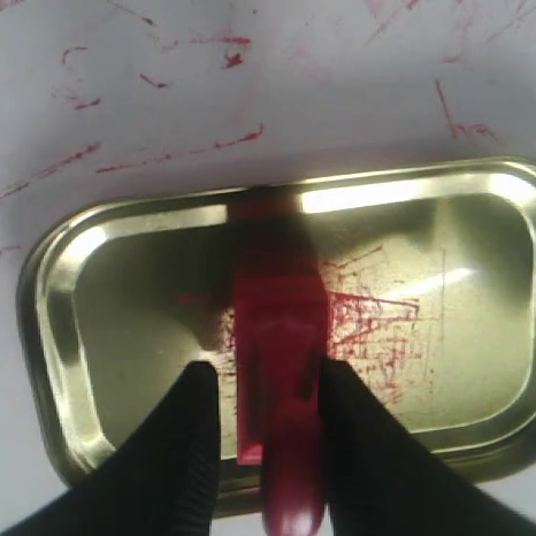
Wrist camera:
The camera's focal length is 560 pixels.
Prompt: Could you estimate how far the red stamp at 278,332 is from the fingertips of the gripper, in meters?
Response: 0.015 m

